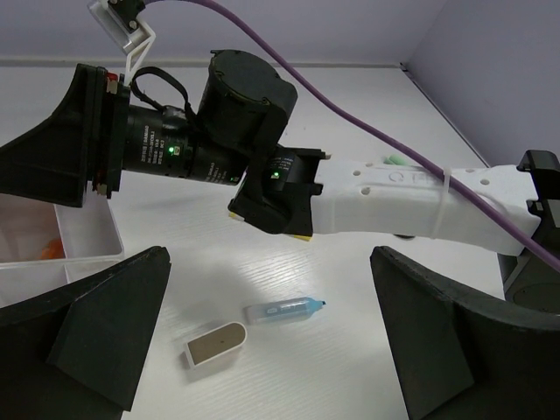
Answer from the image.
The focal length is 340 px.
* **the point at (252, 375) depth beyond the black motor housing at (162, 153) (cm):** 10
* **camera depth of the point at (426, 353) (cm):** 10
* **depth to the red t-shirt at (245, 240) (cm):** Not visible
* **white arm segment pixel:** (385, 179)
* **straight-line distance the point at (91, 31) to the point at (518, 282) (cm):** 69
